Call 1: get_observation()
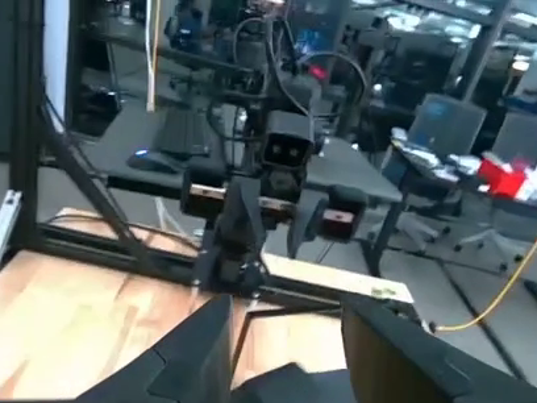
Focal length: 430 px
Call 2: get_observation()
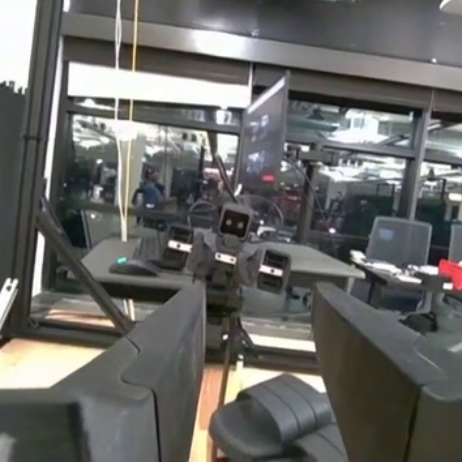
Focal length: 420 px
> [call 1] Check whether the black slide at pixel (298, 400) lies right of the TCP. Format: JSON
{"result": true}
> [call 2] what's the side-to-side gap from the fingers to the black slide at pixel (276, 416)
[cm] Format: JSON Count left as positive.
{"left_cm": -4.0}
